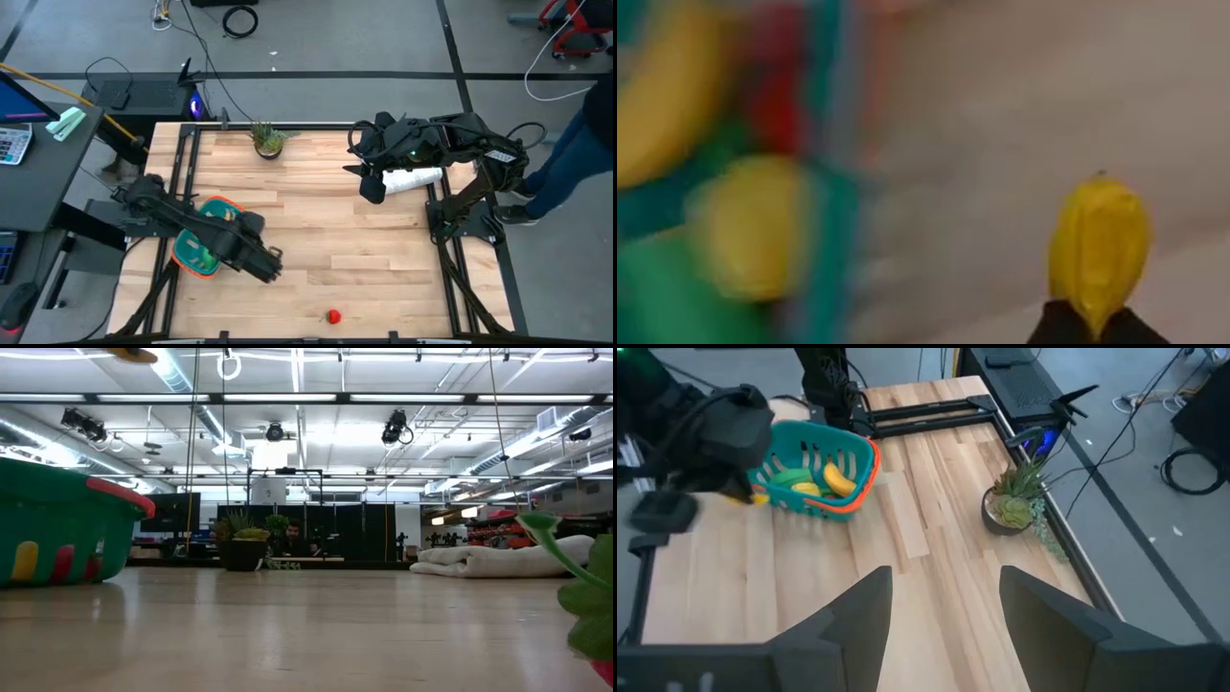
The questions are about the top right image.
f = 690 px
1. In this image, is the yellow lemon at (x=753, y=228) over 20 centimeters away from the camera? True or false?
true
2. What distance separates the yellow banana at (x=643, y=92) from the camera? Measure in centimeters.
28.7 centimeters from the camera.
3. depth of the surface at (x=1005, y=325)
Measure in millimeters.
Its depth is about 303 millimeters.
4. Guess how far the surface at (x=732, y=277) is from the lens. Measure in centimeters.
About 28.3 centimeters from the camera.
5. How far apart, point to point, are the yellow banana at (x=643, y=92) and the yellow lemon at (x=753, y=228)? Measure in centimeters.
~6.8 centimeters
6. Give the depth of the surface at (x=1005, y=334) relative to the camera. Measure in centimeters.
I'd say 30.4 centimeters.
